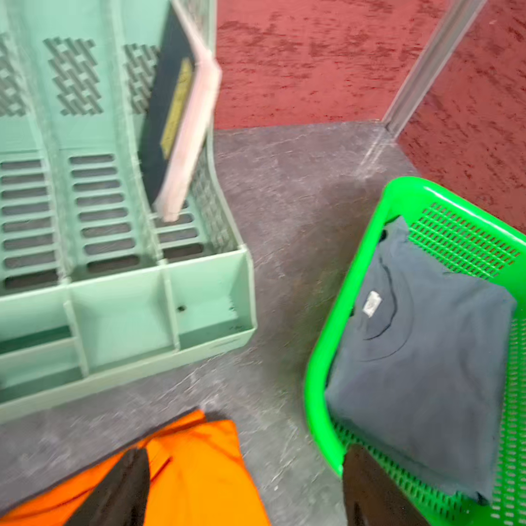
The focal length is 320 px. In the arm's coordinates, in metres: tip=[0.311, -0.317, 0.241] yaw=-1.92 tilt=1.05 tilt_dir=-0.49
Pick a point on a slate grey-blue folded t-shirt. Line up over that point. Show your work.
Slate grey-blue folded t-shirt: at (428, 362)
Going straight down, the gripper lands at: (186, 485)
Offset right in the image ≈ 0.275 m
Offset up in the image ≈ 0.118 m
Image right, in the arm's axes = (cos(yaw), sin(yaw)) = (cos(-1.92), sin(-1.92)) = (-0.342, -0.940)
Image up, in the arm's axes = (-sin(yaw), cos(yaw)) = (0.940, -0.342)
Move = offset right × image right + offset up × image up = 0.275 × (-0.342, -0.940) + 0.118 × (0.940, -0.342) = (0.017, -0.299) m
Goal = tip + move = (0.311, -0.317) + (0.017, -0.299) = (0.328, -0.616) m
Distance to move = √(0.017² + (-0.299)²) = 0.299 m
Lined up already (within 0.02 m)? 0.299 ≥ 0.02, so no
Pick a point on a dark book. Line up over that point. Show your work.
Dark book: at (173, 112)
Going straight down, the gripper lands at: (186, 485)
Offset right in the image ≈ -0.052 m
Offset up in the image ≈ 0.311 m
Image right, in the arm's axes = (cos(yaw), sin(yaw)) = (cos(-1.92), sin(-1.92)) = (-0.342, -0.940)
Image up, in the arm's axes = (-sin(yaw), cos(yaw)) = (0.940, -0.342)
Move = offset right × image right + offset up × image up = -0.052 × (-0.342, -0.940) + 0.311 × (0.940, -0.342) = (0.310, -0.057) m
Goal = tip + move = (0.311, -0.317) + (0.310, -0.057) = (0.621, -0.374) m
Distance to move = √(0.310² + (-0.057)²) = 0.315 m
Lined up already (within 0.02 m)? 0.315 ≥ 0.02, so no
